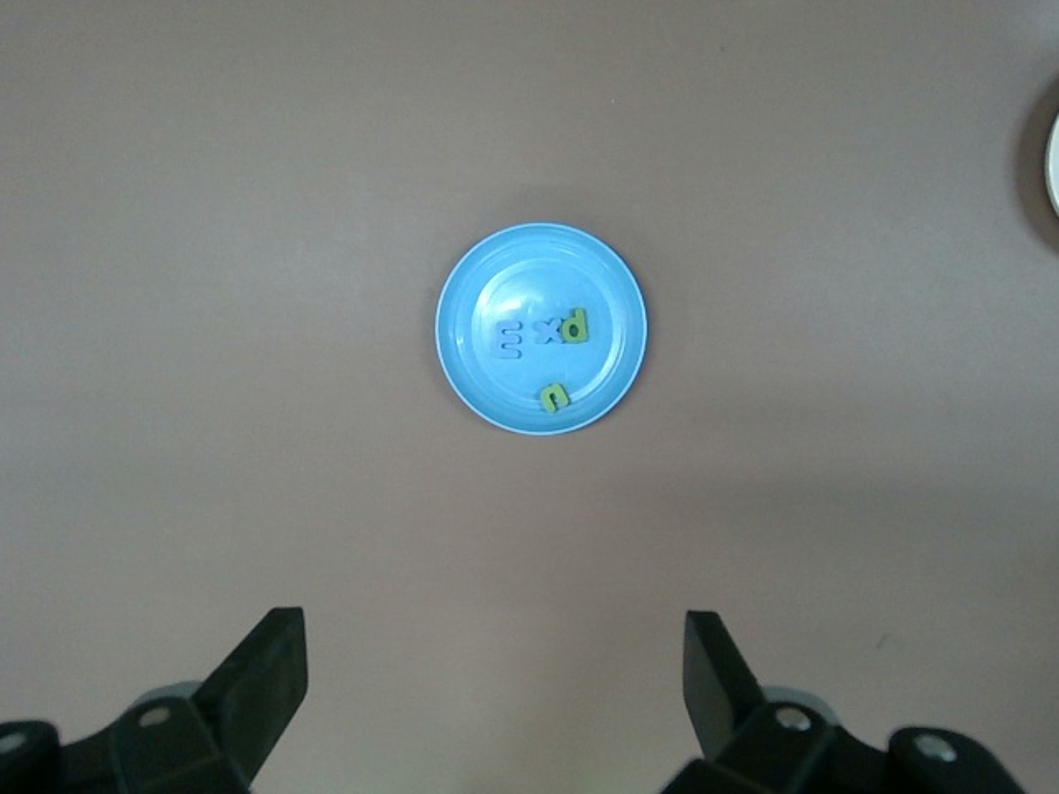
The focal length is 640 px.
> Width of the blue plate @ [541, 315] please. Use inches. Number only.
7.8
